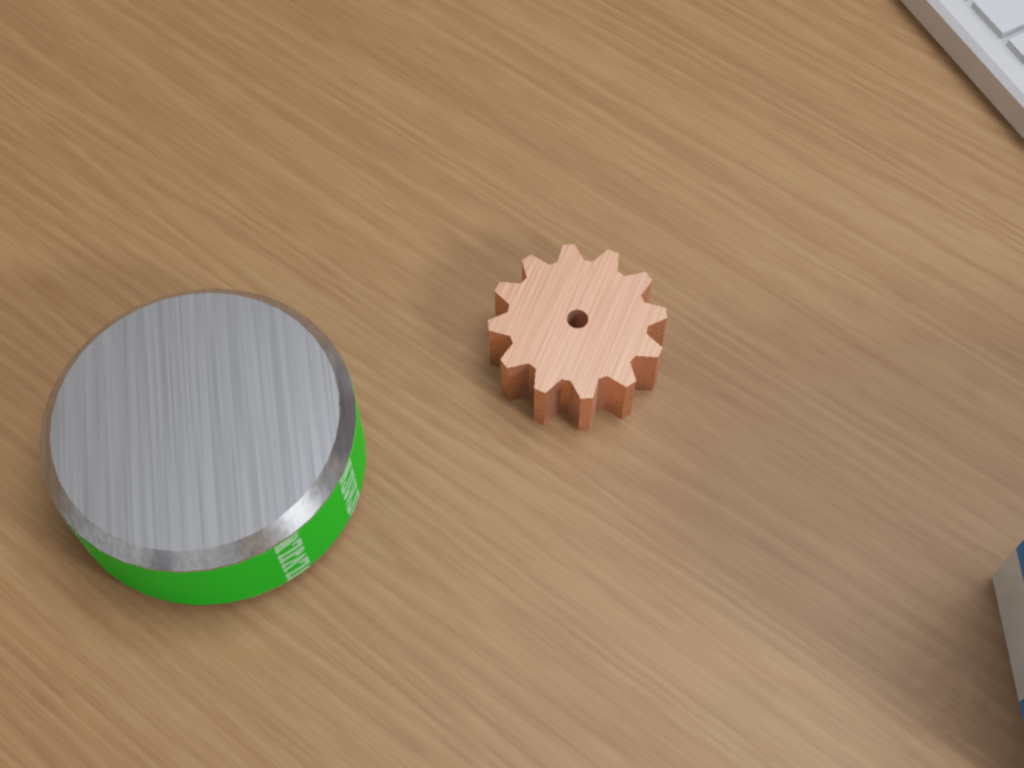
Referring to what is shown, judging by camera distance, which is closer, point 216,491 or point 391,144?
point 216,491

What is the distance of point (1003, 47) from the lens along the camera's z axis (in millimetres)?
451

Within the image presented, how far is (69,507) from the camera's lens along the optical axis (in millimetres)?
354

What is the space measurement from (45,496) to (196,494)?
65 mm

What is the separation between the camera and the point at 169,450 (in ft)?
1.181

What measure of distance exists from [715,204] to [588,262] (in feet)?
0.194

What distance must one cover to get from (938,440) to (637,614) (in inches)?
4.11

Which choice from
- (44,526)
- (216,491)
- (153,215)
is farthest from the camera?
(153,215)

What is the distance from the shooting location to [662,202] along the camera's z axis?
43.9 cm

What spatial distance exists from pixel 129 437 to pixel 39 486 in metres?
0.050

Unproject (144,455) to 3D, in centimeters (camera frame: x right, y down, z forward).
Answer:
(-9.7, 1.9, 35.9)

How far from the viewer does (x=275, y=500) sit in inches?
13.90

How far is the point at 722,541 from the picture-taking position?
15.14 inches

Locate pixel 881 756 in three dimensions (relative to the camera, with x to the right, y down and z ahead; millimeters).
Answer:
(96, 97, 356)

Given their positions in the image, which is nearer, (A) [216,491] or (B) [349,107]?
(A) [216,491]

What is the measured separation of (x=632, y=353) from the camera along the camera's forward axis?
0.389 metres

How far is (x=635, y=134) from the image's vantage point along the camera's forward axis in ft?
1.483
